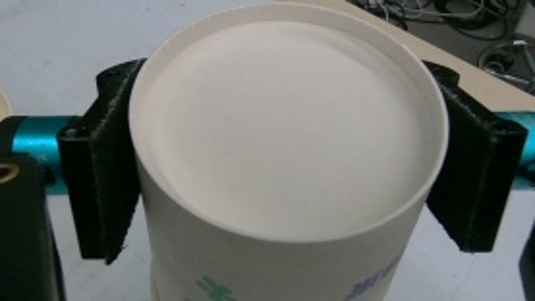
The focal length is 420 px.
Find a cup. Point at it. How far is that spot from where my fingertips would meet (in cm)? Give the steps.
Where the fingertips would meet: at (272, 135), depth ~ 11.2 cm
Cup: at (288, 116), depth ~ 8.3 cm
Ahead = object depth - fingertip depth = 8.3 - 11.2 = -2.9 cm
Right of the fingertips ~ 0.1 cm
Down from the fingertips ~ -0.5 cm
Total distance = sqrt(ahead**2 + right**2 + down**2) = sqrt((-2.9)**2 + 0.1**2 + (-0.5)**2) = 2.9 cm
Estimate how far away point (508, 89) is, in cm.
35.1
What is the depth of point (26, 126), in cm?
8.4
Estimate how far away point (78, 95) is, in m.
0.315
